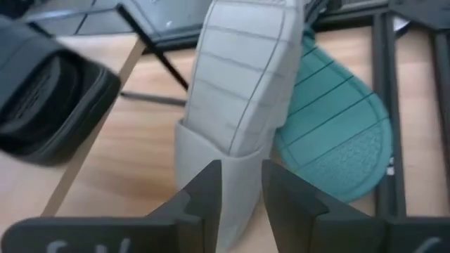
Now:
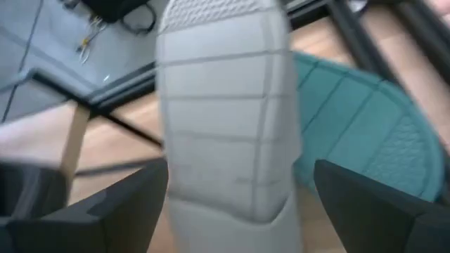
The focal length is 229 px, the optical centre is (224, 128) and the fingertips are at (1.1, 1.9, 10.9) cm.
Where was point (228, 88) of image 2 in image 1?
[242, 58]
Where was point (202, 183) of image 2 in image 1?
[204, 121]
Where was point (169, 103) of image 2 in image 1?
[200, 57]
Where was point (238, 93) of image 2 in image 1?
[247, 63]
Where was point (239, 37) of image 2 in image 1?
[263, 22]
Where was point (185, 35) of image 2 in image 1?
[228, 9]
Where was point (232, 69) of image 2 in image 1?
[250, 45]
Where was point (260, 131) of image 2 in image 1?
[252, 94]
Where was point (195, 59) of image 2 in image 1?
[229, 29]
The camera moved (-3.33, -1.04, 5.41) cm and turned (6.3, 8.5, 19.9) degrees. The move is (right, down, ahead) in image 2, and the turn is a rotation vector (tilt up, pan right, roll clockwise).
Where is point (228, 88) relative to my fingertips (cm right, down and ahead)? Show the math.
Match in image 1: (242, 58)
Lens distortion: small
Without the rotation = (242, 58) rotated by (-6.3, -8.5, -19.9) degrees = (188, 88)
Disparity in x = 188 - 228 = -40 px
Pixels from centre = 188 - 224 = -36 px
Depth = (focal length · move right - pixels from centre · move ahead) / disparity = (229 · (-3.33) - (-36) · 5.41) / (-40) = (-762.57 - (-194.76)) / (-40) = -567.81 / (-40) = 14.2 cm
Right of the camera = (x - centre x) · depth / focal length = (228 - 224) · 14.2 / 229 = 0.2 cm
Down from the camera = (y - centre y) · depth / focal length = (88 - 128) · 14.2 / 229 = -2.5 cm
From the fingertips = (right, down, depth) - fingertips = (0.2, -2.5, 14.2) - (1.1, 1.9, 10.9) = (-0.9, -4.4, 3.3) cm
Between the fingers? no
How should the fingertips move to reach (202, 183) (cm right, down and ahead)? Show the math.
Match in image 1: (204, 121)
Lens distortion: small
Without the rotation = (204, 121) rotated by (-6.3, -8.5, -19.9) degrees = (173, 159)
Disparity in x = 173 - 202 = -29 px
Pixels from centre = 173 - 224 = -51 px
Depth = (focal length · move right - pixels from centre · move ahead) / disparity = (229 · (-3.33) - (-51) · 5.41) / (-29) = (-762.57 - (-275.91)) / (-29) = -486.66 / (-29) = 16.8 cm
Right of the camera = (x - centre x) · depth / focal length = (202 - 224) · 16.8 / 229 = -1.6 cm
Down from the camera = (y - centre y) · depth / focal length = (183 - 128) · 16.8 / 229 = 4.0 cm
From the fingertips = (right, down, depth) - fingertips = (-1.6, 4.0, 16.8) - (1.1, 1.9, 10.9) = (-2.7, 2.1, 5.9) cm
Between the fingers? no
